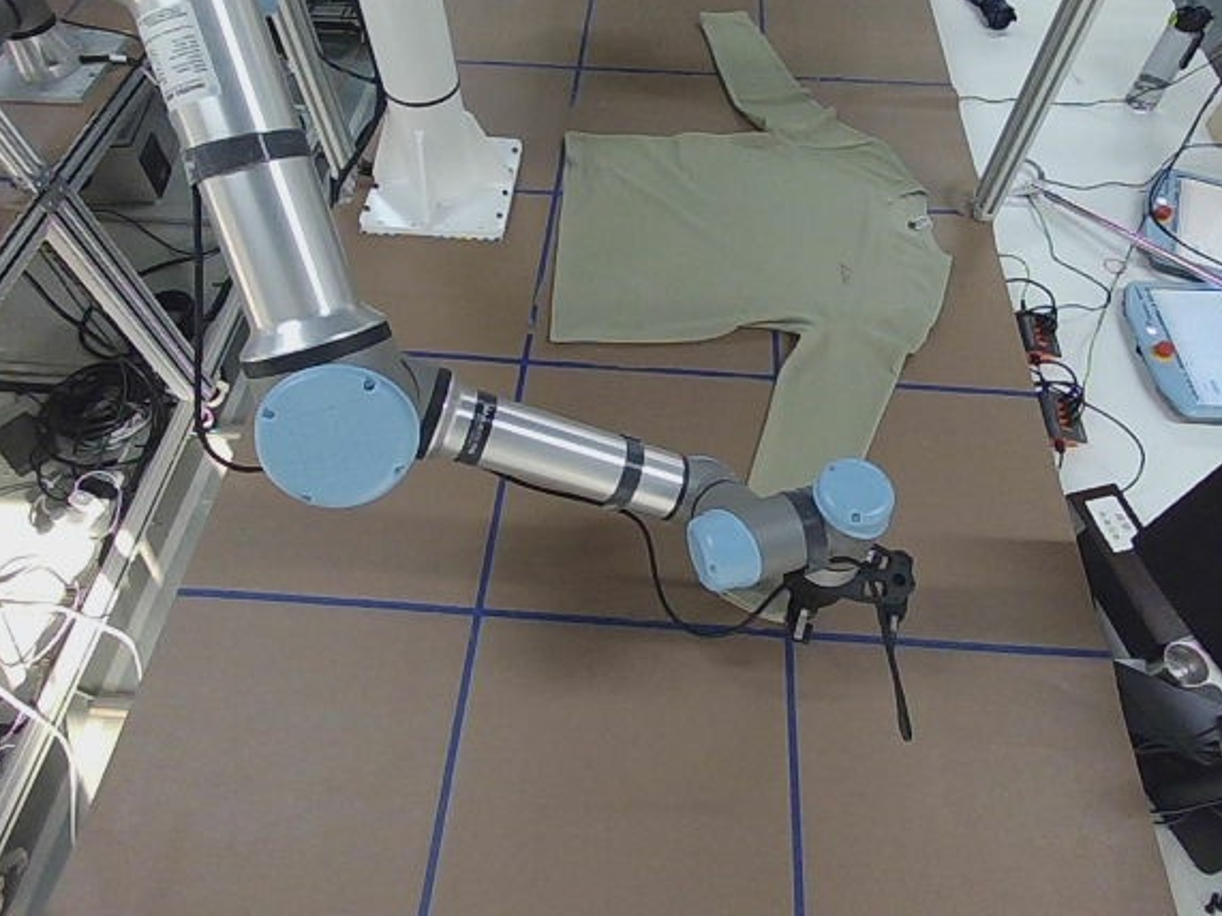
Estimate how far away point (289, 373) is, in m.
0.584
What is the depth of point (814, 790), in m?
0.904
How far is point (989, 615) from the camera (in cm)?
102.3
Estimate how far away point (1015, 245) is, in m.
1.554
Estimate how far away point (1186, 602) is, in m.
0.953
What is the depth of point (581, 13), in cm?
184.9
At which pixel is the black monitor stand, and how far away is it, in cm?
(1201, 762), 97.4 cm
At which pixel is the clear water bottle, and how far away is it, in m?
(1167, 58), 1.834 m
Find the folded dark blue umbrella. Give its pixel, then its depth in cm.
(989, 1), 199.9 cm
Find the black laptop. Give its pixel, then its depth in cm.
(1220, 581), 89.7 cm
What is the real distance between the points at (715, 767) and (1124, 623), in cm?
61.6
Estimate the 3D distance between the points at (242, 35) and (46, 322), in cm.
212.2
